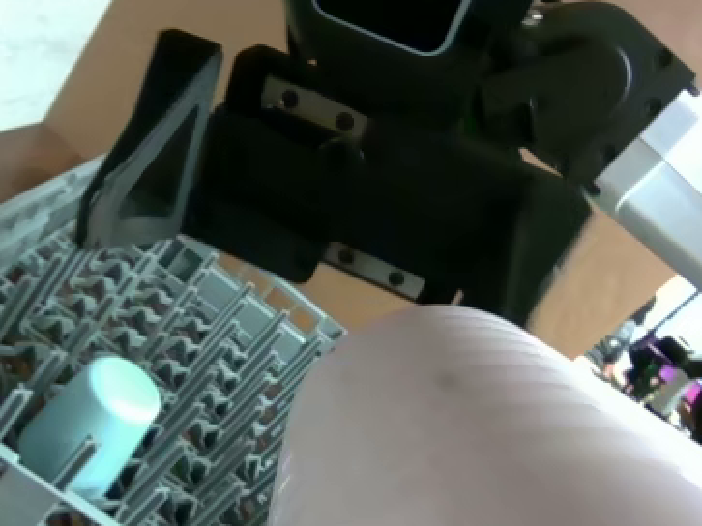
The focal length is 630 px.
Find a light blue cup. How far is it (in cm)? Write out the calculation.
Pixel: (107, 407)
Endpoints: (54, 398), (135, 451)
Size in pixels = √((135 − 54)² + (451 − 398)²) = 97 px
Real size ≈ 6.4 cm
Depth = focal length × real size / size in pixels = 630 × 6.4 / 97 = 41.6 cm
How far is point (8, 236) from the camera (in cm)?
53.1
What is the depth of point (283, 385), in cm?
70.2
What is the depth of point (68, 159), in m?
0.868
